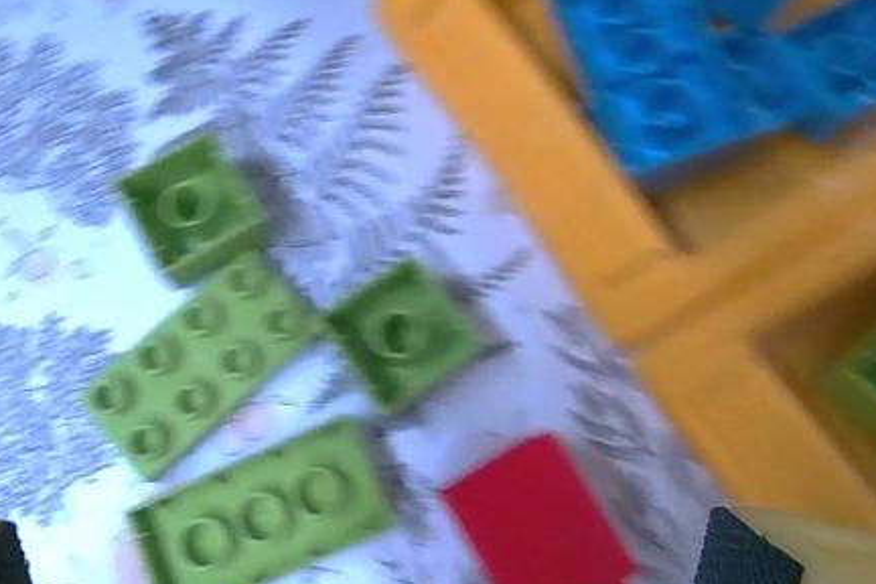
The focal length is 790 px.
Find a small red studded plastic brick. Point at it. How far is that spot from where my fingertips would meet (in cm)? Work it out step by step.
Where the fingertips would meet: at (364, 552), depth ≈ 9.3 cm
Small red studded plastic brick: at (554, 556), depth ≈ 18.4 cm
Ahead = object depth - fingertip depth = 18.4 - 9.3 = 9.1 cm
Right of the fingertips ≈ 4.5 cm
Down from the fingertips ≈ 3.6 cm
Distance = √(ahead² + right² + down²) = √(9.1² + 4.5² + 3.6²) = 10.8 cm
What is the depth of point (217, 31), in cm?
25.9
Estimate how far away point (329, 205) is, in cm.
24.1
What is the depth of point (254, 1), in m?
0.262
